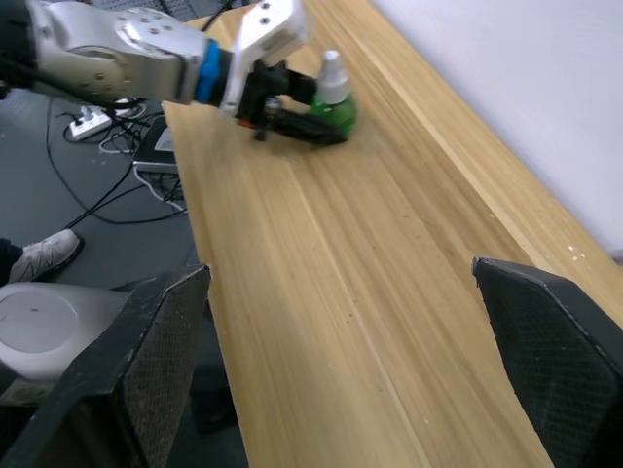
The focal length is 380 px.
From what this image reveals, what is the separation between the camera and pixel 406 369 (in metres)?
0.252

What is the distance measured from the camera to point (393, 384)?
0.248 metres

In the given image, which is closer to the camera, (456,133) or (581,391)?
(581,391)

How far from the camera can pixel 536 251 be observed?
287 mm

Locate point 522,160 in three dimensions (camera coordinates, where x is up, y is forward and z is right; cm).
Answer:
(6.5, 33.7, 18.8)

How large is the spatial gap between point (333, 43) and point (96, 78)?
277 millimetres

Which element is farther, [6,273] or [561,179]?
[6,273]

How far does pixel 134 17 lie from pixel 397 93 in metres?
0.249

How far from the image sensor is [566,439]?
68mm

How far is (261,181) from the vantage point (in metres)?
0.346

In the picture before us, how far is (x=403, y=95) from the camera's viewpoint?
390 mm

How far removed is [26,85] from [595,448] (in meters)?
0.336

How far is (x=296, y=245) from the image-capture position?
1.016 feet

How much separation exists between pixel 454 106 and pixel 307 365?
0.936 ft

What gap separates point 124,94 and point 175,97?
3.9 centimetres

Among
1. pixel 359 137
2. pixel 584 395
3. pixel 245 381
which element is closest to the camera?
pixel 584 395

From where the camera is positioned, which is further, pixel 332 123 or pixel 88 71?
pixel 332 123

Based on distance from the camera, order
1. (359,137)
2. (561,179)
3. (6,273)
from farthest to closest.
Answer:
(6,273) → (359,137) → (561,179)

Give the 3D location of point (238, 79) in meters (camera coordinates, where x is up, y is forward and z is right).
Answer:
(0.120, 0.296, -0.058)

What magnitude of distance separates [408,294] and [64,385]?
24.8cm

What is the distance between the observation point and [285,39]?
278 mm

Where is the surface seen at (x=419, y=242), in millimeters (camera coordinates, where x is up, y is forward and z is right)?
(-7, 302, 84)

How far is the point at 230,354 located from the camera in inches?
10.52
